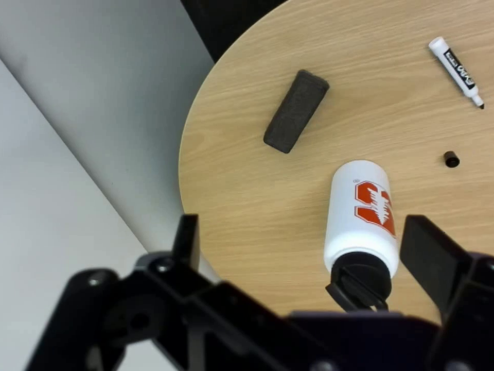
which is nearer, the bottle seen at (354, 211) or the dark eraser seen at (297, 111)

the bottle

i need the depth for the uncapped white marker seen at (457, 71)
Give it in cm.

49.8 cm

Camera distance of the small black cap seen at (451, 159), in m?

0.555 m

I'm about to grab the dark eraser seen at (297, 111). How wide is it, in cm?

5.1 cm

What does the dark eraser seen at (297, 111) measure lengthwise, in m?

0.127 m

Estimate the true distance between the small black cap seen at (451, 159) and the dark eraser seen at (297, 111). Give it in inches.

9.3 in

